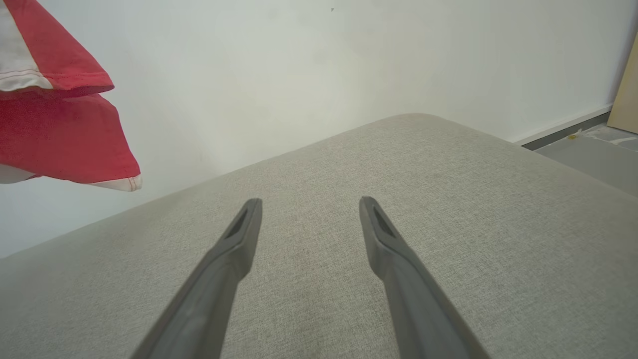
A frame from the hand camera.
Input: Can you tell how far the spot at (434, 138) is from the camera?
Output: The spot at (434, 138) sits about 35.5 cm away.
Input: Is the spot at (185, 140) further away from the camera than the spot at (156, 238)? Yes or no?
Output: Yes.
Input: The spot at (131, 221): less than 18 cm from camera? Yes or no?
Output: No.
